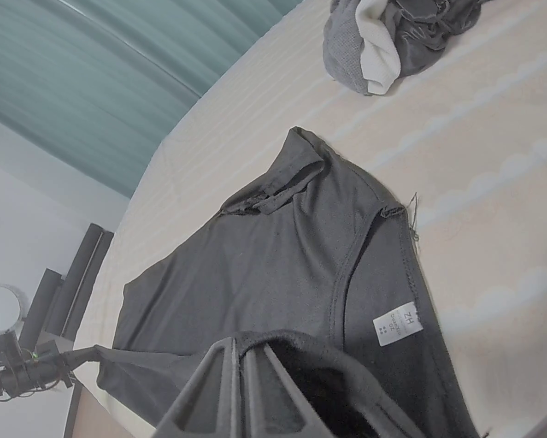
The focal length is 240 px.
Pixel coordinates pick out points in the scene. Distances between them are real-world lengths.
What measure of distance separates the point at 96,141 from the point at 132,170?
18.44 inches

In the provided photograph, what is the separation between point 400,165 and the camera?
0.207 m

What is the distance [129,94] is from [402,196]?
2.004 metres

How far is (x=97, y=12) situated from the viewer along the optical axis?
97.0 centimetres

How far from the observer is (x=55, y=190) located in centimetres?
183.7

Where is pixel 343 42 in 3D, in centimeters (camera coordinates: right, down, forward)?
(9.3, -21.4, 25.2)

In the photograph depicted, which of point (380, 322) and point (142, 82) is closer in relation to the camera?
point (380, 322)

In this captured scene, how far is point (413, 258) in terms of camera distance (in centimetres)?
16.1

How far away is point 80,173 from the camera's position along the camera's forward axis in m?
2.082

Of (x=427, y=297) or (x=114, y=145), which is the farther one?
(x=114, y=145)

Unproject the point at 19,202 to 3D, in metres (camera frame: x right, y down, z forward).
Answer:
(-2.490, -0.168, 1.553)

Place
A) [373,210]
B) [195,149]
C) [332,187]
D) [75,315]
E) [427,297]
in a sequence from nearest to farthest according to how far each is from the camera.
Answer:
[427,297], [373,210], [332,187], [195,149], [75,315]

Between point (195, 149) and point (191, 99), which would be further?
point (191, 99)

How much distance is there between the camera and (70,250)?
1.888 metres

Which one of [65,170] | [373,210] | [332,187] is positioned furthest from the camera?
[65,170]

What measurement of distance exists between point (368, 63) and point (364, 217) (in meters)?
0.189

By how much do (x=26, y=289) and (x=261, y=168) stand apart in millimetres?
2659

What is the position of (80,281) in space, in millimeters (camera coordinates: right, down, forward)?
(-1853, 622, 1821)

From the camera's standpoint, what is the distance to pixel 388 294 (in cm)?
16.2

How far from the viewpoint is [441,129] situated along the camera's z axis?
19.1 cm

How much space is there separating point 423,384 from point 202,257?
1.021ft

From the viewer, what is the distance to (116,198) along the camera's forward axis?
236.2cm

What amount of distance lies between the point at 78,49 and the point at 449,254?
2.183 meters
